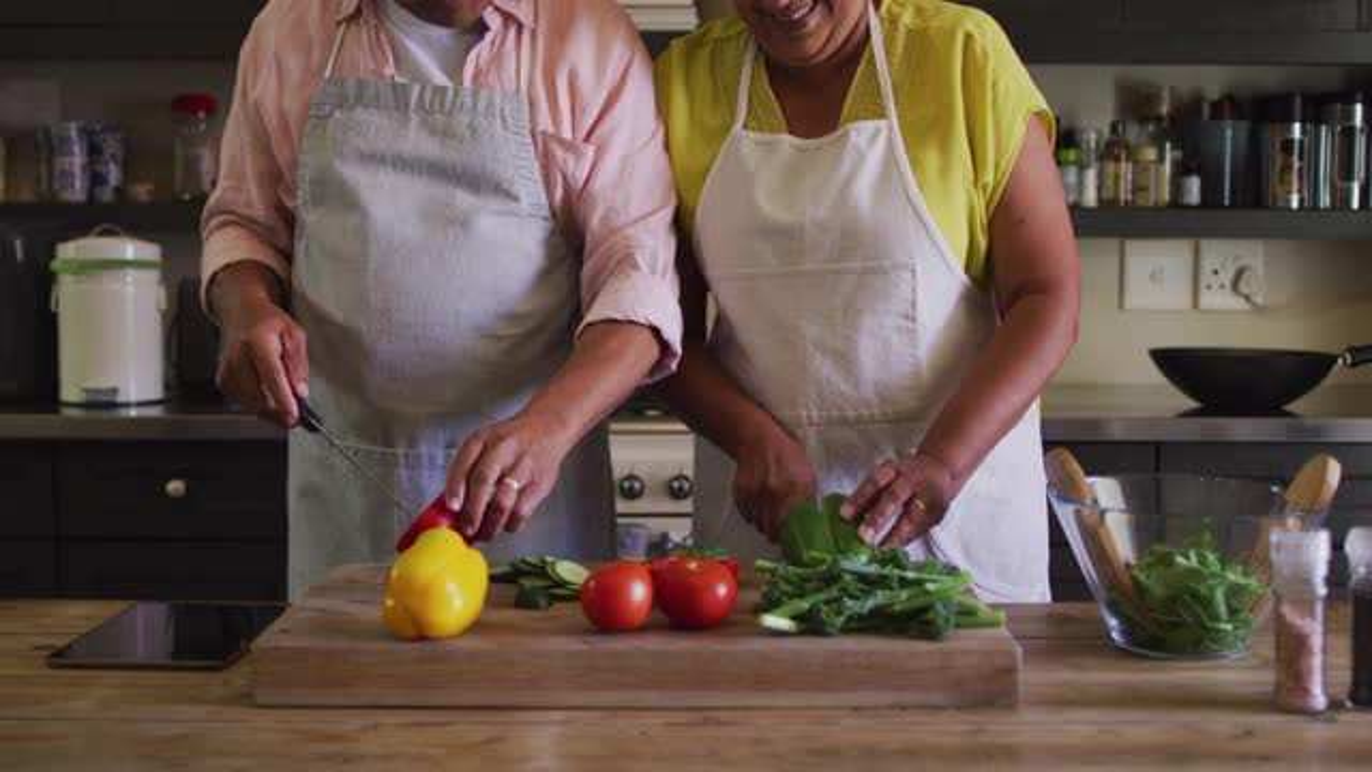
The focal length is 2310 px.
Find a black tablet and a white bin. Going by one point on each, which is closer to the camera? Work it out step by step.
Black tablet: pixel (170, 635), depth ≈ 225.1 cm
White bin: pixel (110, 320), depth ≈ 383.0 cm
Depths: 225.1 < 383.0
Closer to the camera: black tablet
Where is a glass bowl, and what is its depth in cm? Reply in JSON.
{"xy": [1177, 558], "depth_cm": 209.8}
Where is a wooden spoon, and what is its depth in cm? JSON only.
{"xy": [1092, 526], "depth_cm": 213.8}
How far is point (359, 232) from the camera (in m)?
2.497
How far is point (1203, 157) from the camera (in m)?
4.187
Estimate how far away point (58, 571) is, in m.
3.715
